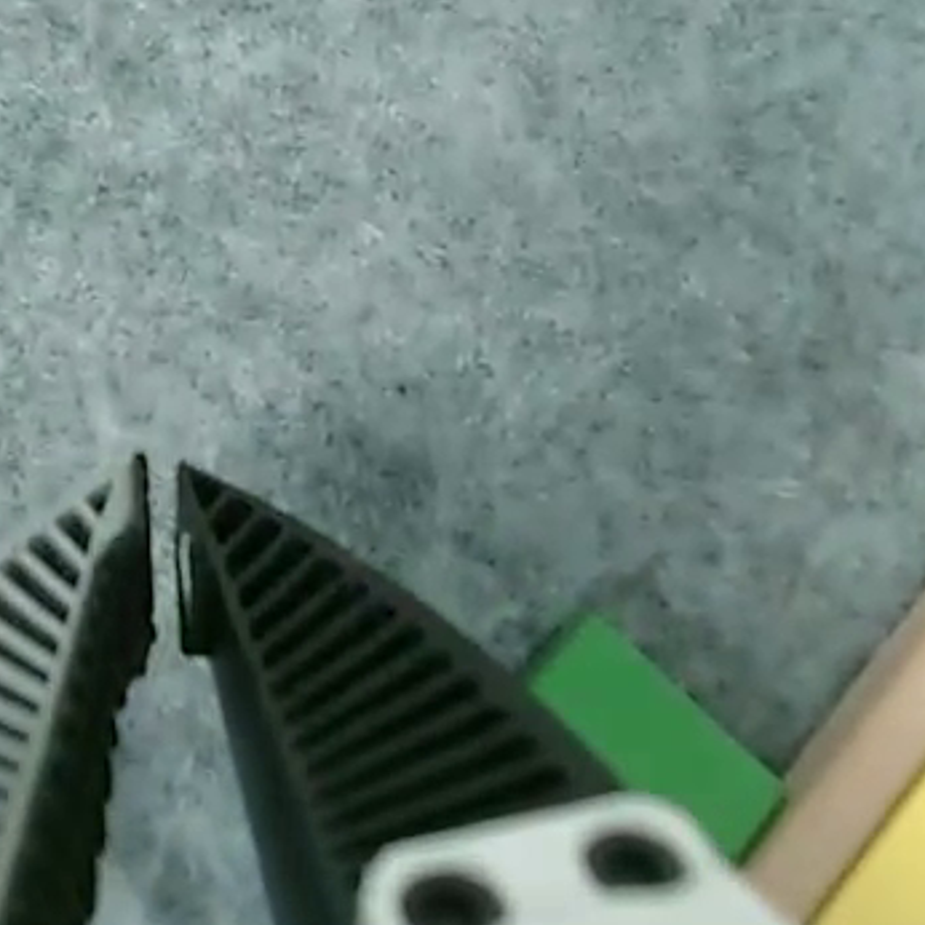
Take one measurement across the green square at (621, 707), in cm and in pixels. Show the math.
Physical span: about 3.7 cm
Edge pixels: (548, 639), (758, 834)
Span in the image = sqrt((758 - 548)^2 + (834 - 639)^2) = 287 px
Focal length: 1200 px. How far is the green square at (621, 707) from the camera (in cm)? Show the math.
Depth = focal length * physical span / span in the image = 1200 * 3.7 / 287 = 15.5 cm
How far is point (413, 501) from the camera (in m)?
0.18
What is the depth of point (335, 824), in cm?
8.2
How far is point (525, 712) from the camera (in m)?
0.09
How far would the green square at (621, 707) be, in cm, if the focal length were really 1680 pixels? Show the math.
Depth = focal length * physical span / span in the image = 1680 * 3.7 / 287 = 21.7 cm
